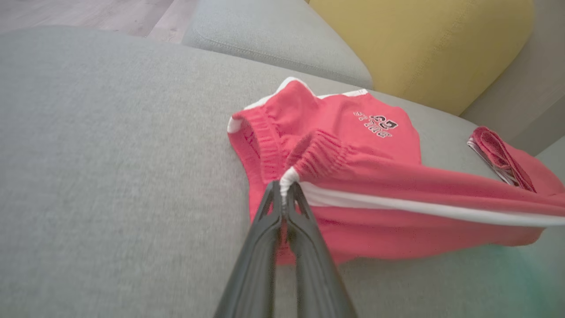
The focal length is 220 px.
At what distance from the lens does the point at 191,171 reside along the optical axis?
0.18 meters

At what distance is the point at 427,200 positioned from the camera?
134 millimetres

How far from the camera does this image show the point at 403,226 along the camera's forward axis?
0.14 metres

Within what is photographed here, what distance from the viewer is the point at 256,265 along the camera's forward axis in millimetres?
62

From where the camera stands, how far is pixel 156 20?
4.171ft

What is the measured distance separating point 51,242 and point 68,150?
7.6 centimetres

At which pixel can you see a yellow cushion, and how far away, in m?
(423,44), 0.567 m

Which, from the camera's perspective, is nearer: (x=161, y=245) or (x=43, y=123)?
(x=161, y=245)

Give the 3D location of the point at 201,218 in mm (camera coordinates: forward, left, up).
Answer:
(162, 61, -38)

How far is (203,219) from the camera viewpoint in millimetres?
162

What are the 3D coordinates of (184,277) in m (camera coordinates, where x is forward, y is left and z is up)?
(0.138, 0.063, -0.071)

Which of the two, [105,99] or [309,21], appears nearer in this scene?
[105,99]

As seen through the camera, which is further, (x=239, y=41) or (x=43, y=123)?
(x=239, y=41)

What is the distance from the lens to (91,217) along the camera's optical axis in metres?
0.14

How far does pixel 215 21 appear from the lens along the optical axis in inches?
21.14

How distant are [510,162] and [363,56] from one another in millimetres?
603

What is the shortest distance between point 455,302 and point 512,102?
745mm

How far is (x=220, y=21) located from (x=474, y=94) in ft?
2.58
